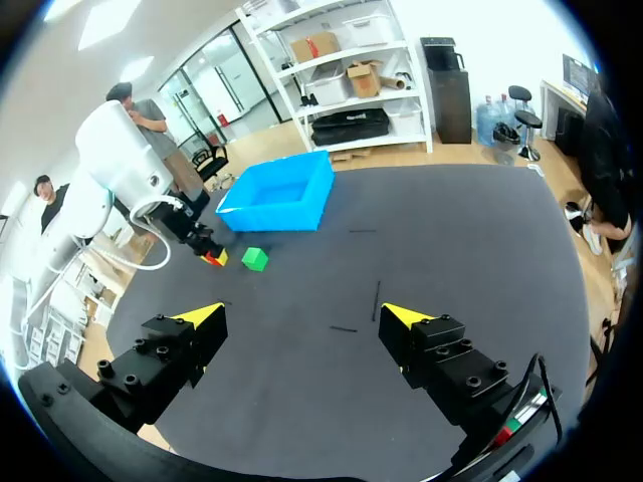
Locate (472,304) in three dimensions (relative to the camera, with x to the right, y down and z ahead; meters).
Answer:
(0.203, 0.088, 0.197)

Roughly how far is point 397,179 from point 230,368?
454 mm

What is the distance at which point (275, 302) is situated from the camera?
12.50 inches

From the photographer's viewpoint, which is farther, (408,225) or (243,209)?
(243,209)

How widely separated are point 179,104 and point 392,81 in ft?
12.819

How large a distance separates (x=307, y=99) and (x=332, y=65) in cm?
40.3

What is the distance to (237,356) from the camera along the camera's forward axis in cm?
27.4

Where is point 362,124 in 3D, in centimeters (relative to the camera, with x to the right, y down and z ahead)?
(44.4, -94.1, 160.7)

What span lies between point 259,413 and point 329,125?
197.8cm

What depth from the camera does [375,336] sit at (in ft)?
0.754

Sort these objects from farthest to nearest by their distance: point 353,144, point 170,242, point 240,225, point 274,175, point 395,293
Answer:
point 353,144
point 170,242
point 274,175
point 240,225
point 395,293

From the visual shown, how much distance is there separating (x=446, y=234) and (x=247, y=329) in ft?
1.119

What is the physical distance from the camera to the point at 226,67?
8.816 feet

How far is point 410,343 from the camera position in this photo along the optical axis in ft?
0.238

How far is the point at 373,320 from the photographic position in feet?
0.801

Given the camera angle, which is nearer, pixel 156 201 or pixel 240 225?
pixel 156 201

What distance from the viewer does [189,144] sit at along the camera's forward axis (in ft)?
9.573

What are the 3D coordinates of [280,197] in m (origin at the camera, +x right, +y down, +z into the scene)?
(-0.069, -0.088, 0.498)

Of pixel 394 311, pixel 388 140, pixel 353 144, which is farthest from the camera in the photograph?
pixel 353 144

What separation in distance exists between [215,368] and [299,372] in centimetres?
15.0

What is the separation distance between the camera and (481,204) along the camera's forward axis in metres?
0.275

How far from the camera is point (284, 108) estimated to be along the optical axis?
10.514 feet

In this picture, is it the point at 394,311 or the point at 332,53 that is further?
the point at 332,53
